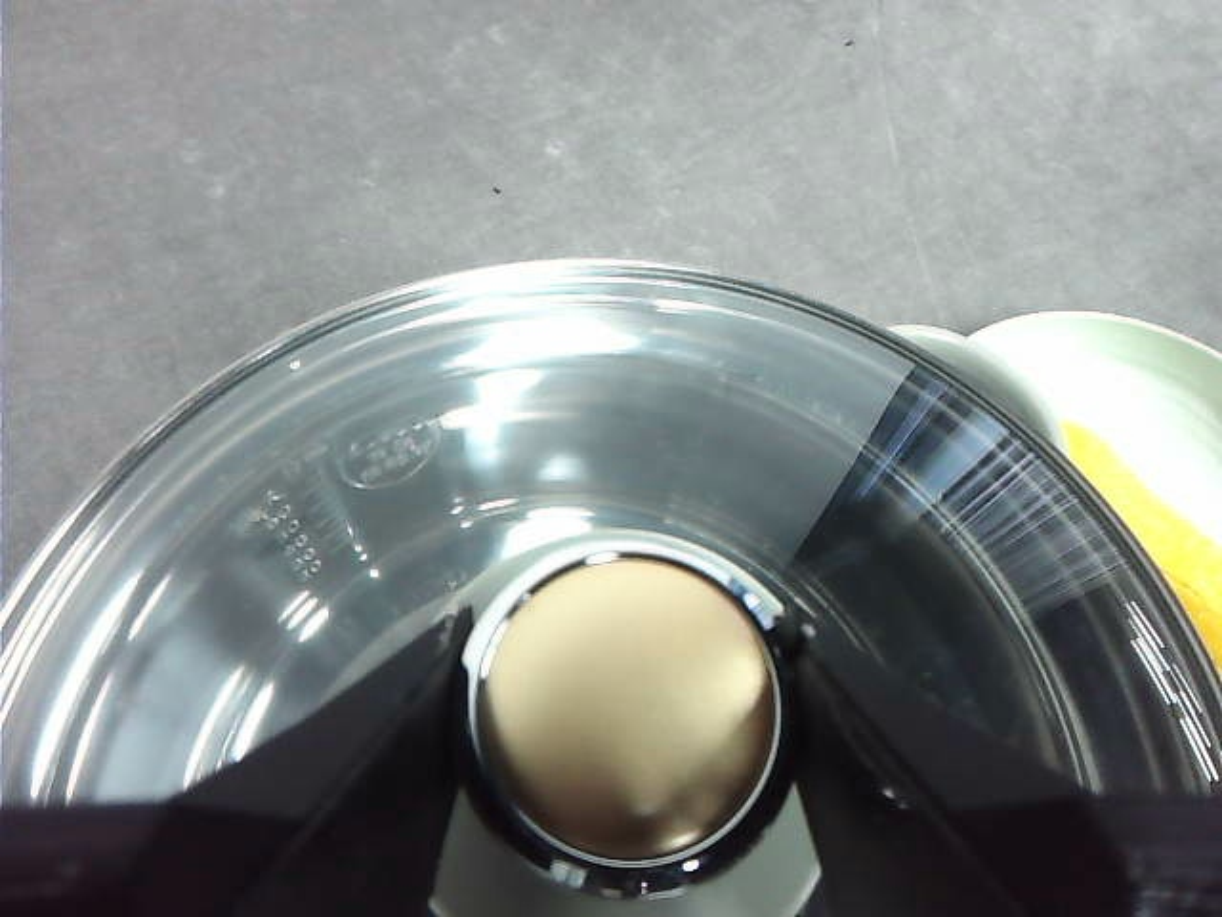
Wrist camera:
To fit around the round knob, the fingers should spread 37mm.
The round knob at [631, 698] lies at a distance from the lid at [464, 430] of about 101mm.
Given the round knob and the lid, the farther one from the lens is the lid.
